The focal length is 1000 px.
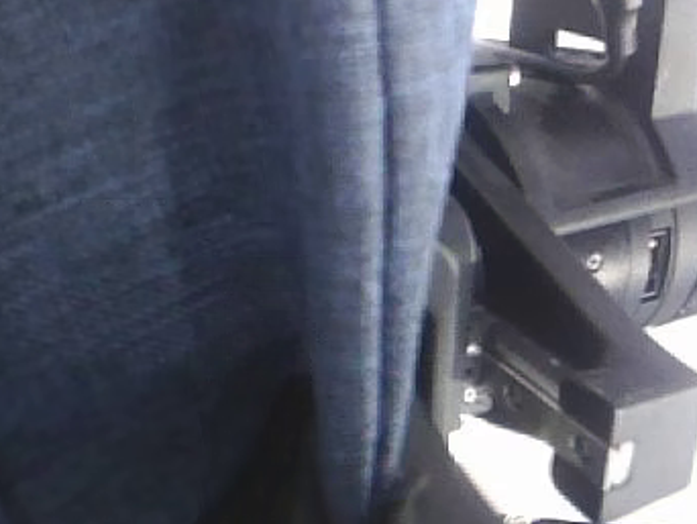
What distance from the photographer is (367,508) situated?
9.6cm

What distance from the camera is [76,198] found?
0.095m

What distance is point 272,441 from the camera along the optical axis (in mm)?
101

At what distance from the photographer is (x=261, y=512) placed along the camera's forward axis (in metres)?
0.088

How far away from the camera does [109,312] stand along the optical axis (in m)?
0.102
